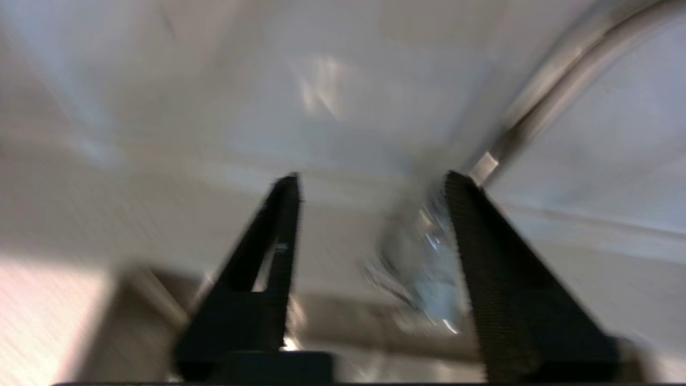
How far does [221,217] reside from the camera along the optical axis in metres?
0.348

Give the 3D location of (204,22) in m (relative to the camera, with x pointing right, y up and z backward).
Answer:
(-0.086, 0.106, -0.217)

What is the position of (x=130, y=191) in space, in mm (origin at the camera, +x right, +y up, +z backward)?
(-212, 1, -346)

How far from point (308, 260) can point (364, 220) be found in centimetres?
7.3

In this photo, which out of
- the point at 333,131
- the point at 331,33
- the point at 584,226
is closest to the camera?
the point at 331,33

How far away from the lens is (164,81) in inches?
10.18

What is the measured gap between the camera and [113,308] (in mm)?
312

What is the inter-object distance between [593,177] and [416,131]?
19.0 centimetres

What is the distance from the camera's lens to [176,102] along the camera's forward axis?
27.5 centimetres

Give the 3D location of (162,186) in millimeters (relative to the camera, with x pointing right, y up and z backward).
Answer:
(-184, 7, -354)

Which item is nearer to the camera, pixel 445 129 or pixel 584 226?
pixel 445 129

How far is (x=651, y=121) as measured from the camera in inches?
10.49

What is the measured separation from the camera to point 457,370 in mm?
501

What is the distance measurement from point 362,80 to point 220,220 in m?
0.200

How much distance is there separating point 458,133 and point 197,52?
0.669 ft

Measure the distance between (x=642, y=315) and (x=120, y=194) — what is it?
594mm

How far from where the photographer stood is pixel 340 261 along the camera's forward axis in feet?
1.128

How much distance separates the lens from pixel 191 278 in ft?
1.064

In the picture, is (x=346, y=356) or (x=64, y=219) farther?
(x=346, y=356)

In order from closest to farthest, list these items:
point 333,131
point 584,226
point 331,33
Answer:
1. point 331,33
2. point 333,131
3. point 584,226

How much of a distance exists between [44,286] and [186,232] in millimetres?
116

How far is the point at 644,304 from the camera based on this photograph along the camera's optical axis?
0.410 m
